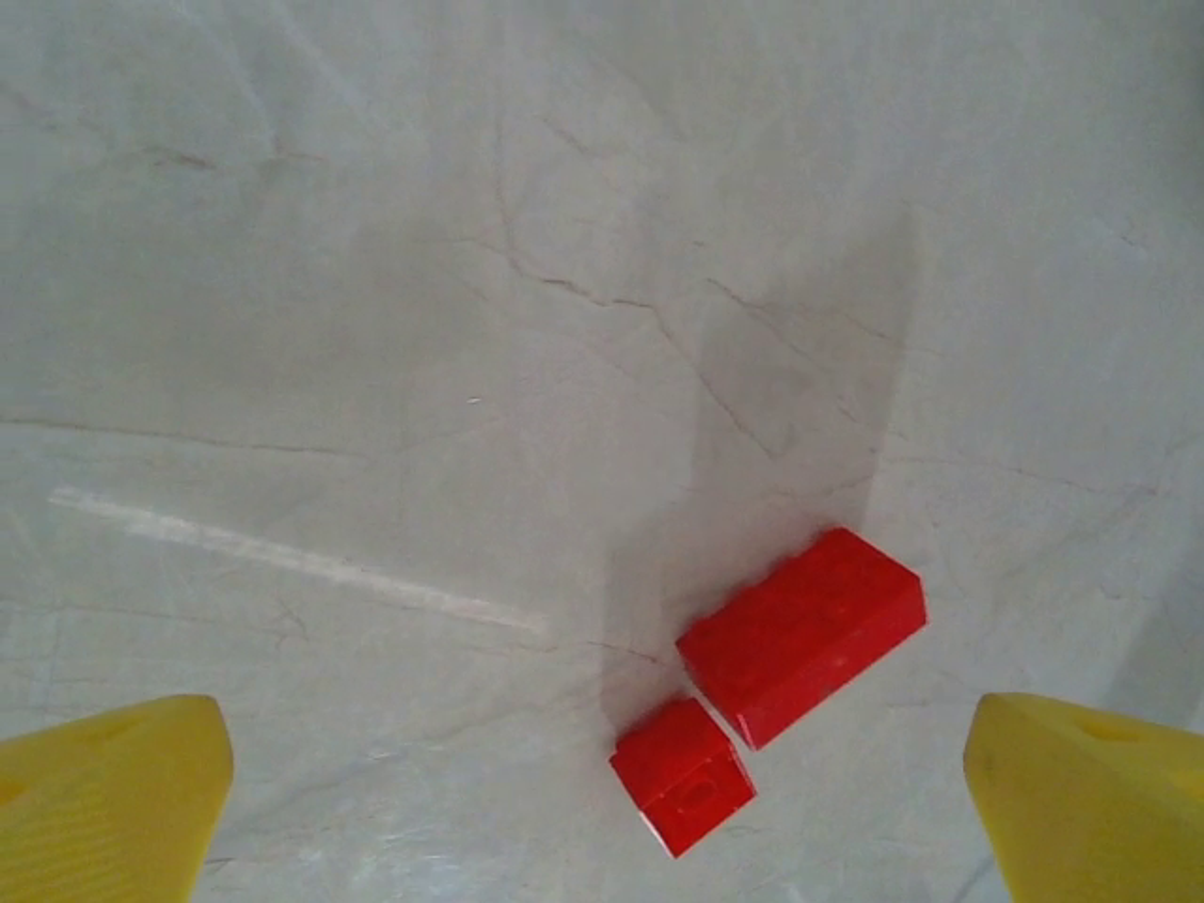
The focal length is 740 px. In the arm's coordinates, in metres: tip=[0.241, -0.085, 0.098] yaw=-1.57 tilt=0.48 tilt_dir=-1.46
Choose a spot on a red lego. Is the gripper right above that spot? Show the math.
Red lego: at (796, 634)
Spot straight below the gripper: (418, 484)
Offset right in the picture ≈ 0.092 m
Offset up in the picture ≈ -0.056 m
Picture right, in the arm's axes = (cos(yaw), sin(yaw)) = (cos(-1.57), sin(-1.57)) = (0.001, -1.000)
Picture up, in the arm's axes = (-sin(yaw), cos(yaw)) = (1.000, 0.001)
Move = offset right × picture right + offset up × picture up = 0.092 × (0.001, -1.000) + (-0.056) × (1.000, 0.001) = (-0.056, -0.092) m
Target = tip + move = (0.241, -0.085) + (-0.056, -0.092) = (0.185, -0.177) m
Distance to move = √((-0.056)² + (-0.092)²) = 0.108 m
Lined up (within 0.02 m)? 0.108 ≥ 0.02, so no
